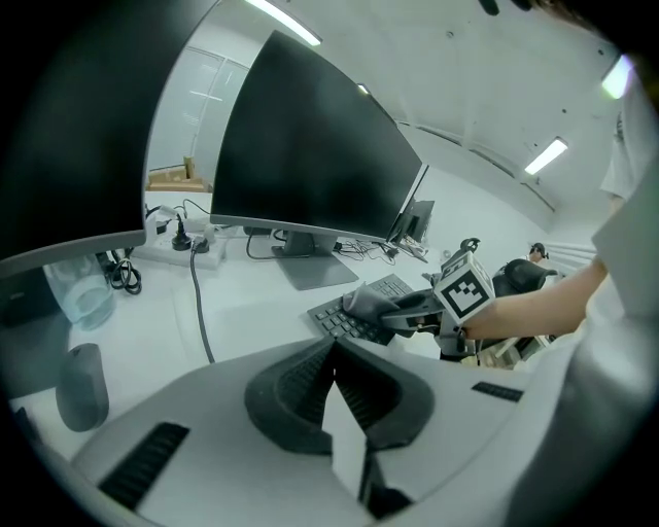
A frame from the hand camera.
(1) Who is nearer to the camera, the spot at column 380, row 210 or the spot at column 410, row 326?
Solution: spot at column 410, row 326
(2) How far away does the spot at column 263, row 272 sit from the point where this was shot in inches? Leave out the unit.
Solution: 13
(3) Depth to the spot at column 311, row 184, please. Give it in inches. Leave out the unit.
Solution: 11
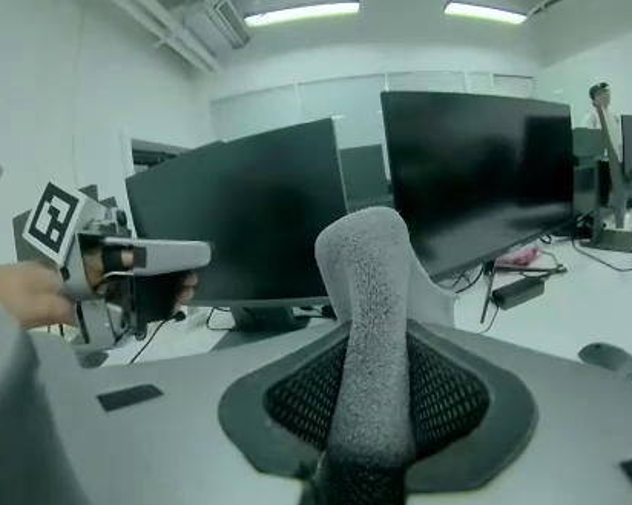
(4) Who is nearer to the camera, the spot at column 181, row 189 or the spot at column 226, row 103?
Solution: spot at column 181, row 189
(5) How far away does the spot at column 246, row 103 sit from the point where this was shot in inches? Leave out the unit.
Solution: 106
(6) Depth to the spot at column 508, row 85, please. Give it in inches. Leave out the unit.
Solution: 85
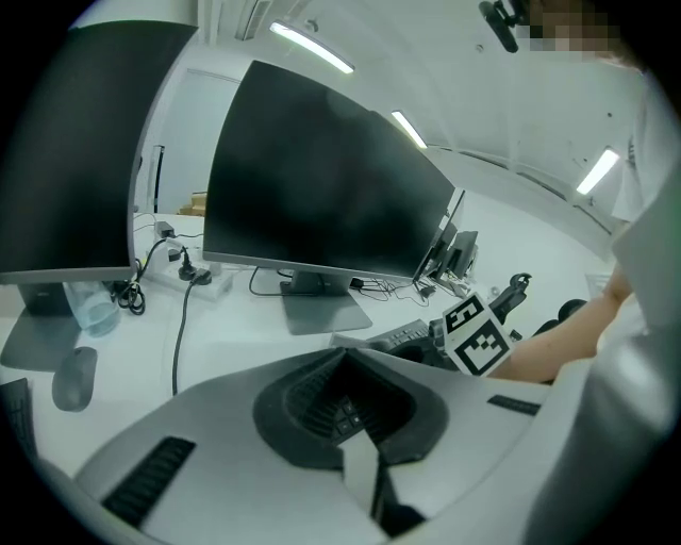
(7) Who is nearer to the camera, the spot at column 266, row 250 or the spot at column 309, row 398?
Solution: spot at column 309, row 398
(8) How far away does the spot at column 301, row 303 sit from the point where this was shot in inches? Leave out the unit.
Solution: 15
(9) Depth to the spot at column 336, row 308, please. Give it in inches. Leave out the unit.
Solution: 16
